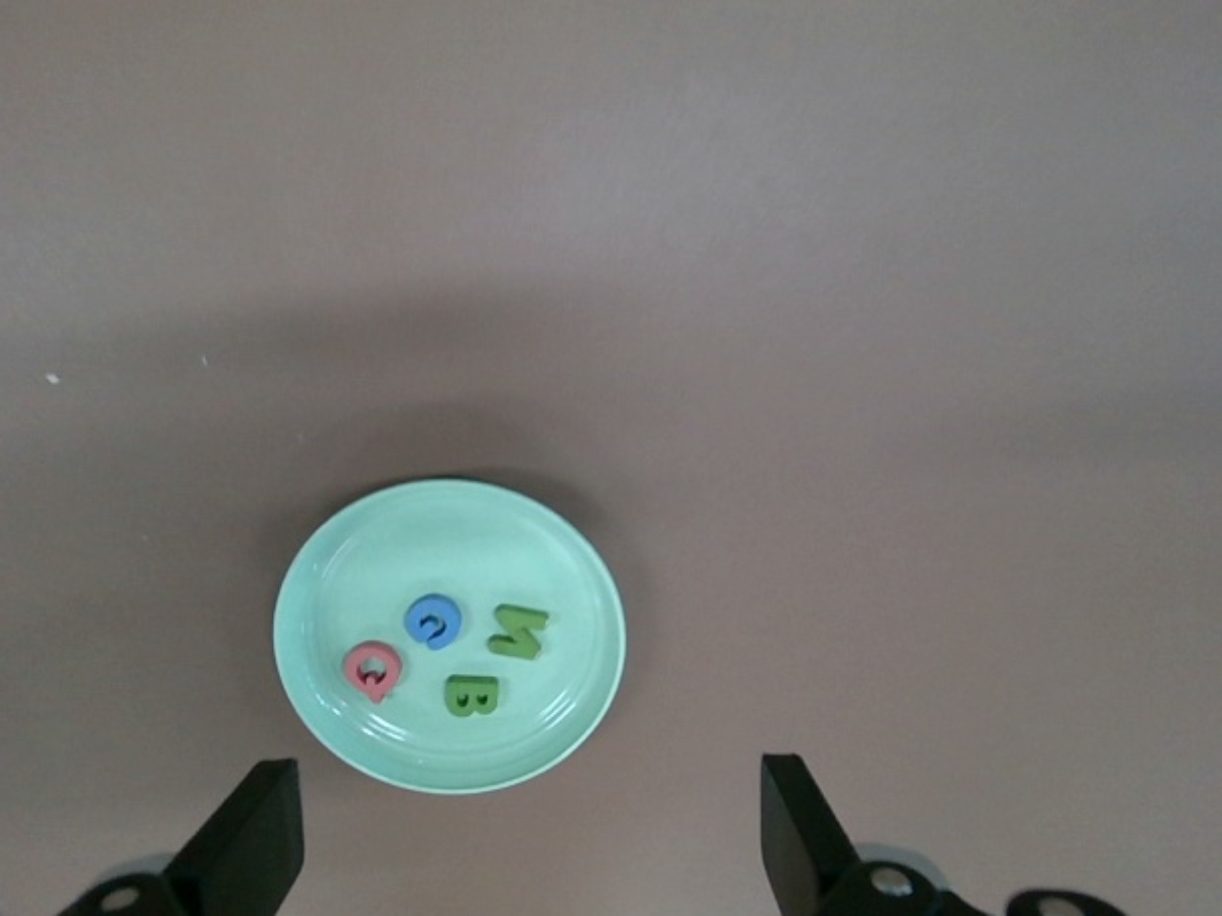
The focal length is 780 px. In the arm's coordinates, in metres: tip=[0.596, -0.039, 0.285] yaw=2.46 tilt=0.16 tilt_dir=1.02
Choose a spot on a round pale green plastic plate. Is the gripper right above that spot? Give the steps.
Round pale green plastic plate: pixel (482, 544)
Spot straight below the gripper: (546, 454)
Gap right in the picture ≈ -0.038 m
Gap up in the picture ≈ -0.051 m
Picture right, in the arm's axes = (cos(yaw), sin(yaw)) = (cos(2.46), sin(2.46)) = (-0.777, 0.630)
Picture up, in the arm's axes = (-sin(yaw), cos(yaw)) = (-0.630, -0.777)
Move = gap right * picture right + gap up * picture up = -0.038 * (-0.777, 0.630) + (-0.051) * (-0.630, -0.777) = (0.062, 0.016) m
Goal = tip + move = (0.596, -0.039) + (0.062, 0.016) = (0.658, -0.023) m
Distance to move = sqrt(0.062^2 + 0.016^2) = 0.064 m
Lined up (within 0.02 m)? 0.064 >= 0.02, so no
